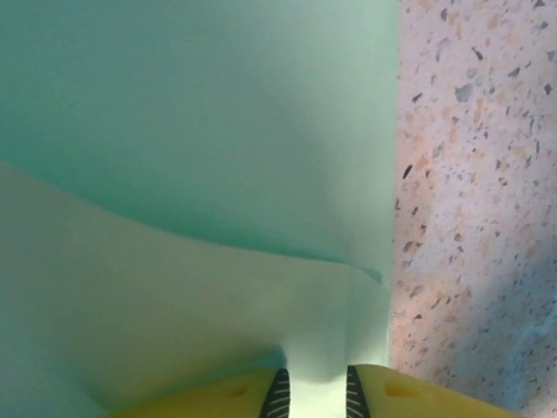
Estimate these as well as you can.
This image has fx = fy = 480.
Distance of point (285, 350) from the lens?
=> 9.0 cm
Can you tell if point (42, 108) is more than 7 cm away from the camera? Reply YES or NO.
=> NO
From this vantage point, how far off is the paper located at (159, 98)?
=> 6.1 cm
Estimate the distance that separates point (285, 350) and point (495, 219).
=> 5.8 cm
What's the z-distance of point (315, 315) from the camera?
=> 9.0 cm
